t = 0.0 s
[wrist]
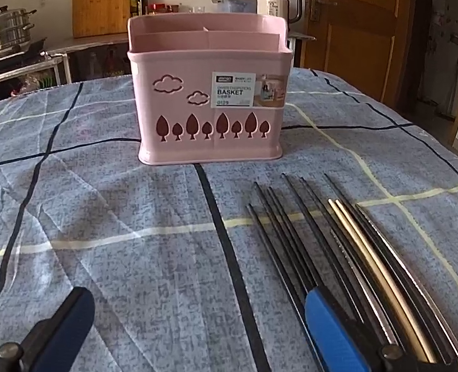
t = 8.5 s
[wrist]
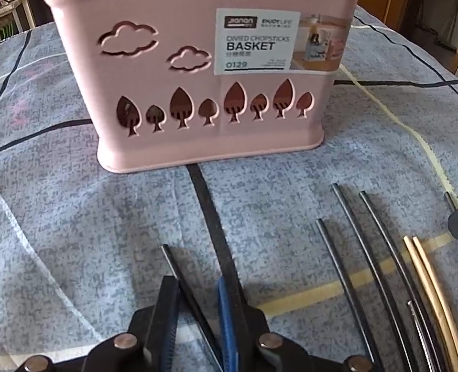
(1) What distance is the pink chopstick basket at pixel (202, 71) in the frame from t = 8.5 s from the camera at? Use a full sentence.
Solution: The pink chopstick basket at pixel (202, 71) in the frame from t = 8.5 s is at a depth of 13.2cm.
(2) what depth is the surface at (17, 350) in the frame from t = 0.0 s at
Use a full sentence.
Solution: The surface at (17, 350) in the frame from t = 0.0 s is at a depth of 5.5cm.
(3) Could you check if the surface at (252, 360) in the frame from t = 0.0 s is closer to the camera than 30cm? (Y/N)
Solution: Y
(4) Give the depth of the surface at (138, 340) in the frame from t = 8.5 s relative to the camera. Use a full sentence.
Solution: The camera depth at the surface at (138, 340) in the frame from t = 8.5 s is 7.3cm.
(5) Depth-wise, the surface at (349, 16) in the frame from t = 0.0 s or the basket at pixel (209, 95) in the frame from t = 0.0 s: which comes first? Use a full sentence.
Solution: Of the surface at (349, 16) in the frame from t = 0.0 s and the basket at pixel (209, 95) in the frame from t = 0.0 s, the shallower in depth is the basket at pixel (209, 95) in the frame from t = 0.0 s.
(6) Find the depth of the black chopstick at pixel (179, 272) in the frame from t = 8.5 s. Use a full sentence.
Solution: Relative to the camera, the black chopstick at pixel (179, 272) in the frame from t = 8.5 s sits at a depth of 12.6cm.
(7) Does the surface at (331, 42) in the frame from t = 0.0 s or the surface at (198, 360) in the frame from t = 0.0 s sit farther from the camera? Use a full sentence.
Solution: Seen from the camera, of the surface at (331, 42) in the frame from t = 0.0 s and the surface at (198, 360) in the frame from t = 0.0 s the further one is the surface at (331, 42) in the frame from t = 0.0 s.
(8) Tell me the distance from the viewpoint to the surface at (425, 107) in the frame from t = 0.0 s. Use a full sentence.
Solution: The camera sees the surface at (425, 107) in the frame from t = 0.0 s at a depth of 288.9cm.
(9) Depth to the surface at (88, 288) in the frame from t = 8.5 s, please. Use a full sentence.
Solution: Looking through the camera, the surface at (88, 288) in the frame from t = 8.5 s is about 11.7cm away.
